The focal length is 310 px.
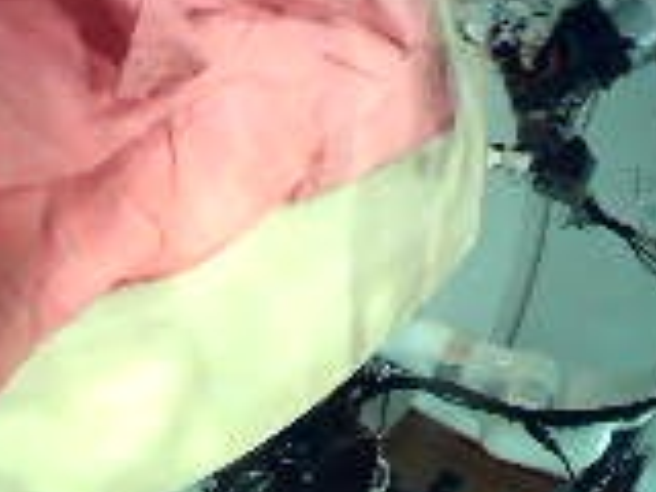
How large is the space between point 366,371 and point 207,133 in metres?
0.560

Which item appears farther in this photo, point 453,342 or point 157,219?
point 453,342

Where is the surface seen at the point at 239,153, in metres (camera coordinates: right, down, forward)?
(-0.046, -0.049, 0.158)

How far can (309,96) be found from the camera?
0.196 meters

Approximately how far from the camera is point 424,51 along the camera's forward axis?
1.175 feet

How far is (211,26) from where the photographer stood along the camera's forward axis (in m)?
0.130

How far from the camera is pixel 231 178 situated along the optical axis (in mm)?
158

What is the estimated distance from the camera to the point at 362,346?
442 mm

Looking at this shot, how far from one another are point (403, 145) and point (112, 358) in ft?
1.135

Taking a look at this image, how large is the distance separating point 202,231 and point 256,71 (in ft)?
0.323

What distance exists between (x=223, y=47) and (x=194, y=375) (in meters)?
0.241

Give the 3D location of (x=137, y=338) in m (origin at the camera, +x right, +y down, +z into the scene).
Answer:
(-0.122, 0.069, 0.184)

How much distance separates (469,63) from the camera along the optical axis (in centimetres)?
53.1

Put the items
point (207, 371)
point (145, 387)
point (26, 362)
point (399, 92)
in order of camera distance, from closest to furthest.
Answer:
point (26, 362) < point (145, 387) < point (207, 371) < point (399, 92)

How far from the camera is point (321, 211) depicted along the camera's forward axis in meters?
0.288

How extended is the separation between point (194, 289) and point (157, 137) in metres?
0.120

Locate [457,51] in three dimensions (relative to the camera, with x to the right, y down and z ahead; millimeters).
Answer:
(247, -315, 473)

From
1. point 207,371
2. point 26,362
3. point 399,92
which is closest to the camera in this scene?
point 26,362

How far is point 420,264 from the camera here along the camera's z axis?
51.4 cm

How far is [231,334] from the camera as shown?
0.249 meters

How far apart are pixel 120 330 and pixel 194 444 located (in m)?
0.166

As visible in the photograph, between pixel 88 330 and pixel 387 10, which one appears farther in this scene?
pixel 387 10

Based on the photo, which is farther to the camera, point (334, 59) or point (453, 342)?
point (453, 342)
